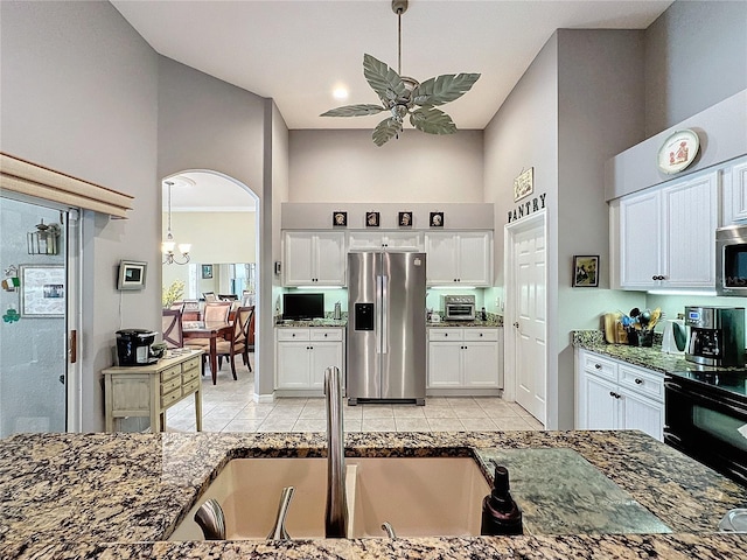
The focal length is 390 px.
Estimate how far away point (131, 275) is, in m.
3.309
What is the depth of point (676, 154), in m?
2.579
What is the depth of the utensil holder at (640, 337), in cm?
303.7
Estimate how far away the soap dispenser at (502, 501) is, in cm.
69.6
